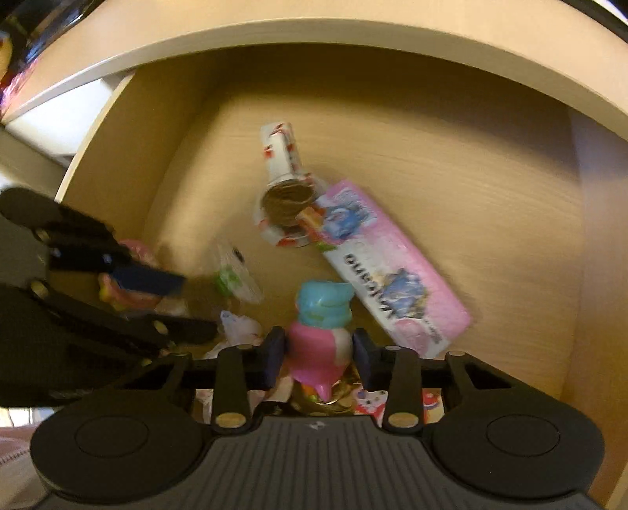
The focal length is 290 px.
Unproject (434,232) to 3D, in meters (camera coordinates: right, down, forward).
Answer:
(0.075, -0.028, 0.173)

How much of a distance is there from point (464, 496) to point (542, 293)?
0.582 ft

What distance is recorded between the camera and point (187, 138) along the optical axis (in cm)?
21.9

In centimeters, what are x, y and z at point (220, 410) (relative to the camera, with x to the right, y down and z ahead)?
(-2.2, 3.1, 6.1)

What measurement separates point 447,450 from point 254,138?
229mm

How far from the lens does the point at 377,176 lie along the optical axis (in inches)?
7.31

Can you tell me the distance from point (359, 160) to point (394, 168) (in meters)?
0.025

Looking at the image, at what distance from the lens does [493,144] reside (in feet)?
0.582

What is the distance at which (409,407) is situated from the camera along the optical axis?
6.3 cm

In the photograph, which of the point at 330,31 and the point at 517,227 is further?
the point at 517,227

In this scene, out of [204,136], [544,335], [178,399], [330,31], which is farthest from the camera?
[204,136]

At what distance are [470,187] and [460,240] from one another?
41 mm

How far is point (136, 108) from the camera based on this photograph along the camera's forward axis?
15.8 cm

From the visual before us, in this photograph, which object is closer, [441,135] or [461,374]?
[461,374]

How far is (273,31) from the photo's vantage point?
0.102 meters

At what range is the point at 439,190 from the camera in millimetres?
177

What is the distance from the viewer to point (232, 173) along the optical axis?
205 millimetres
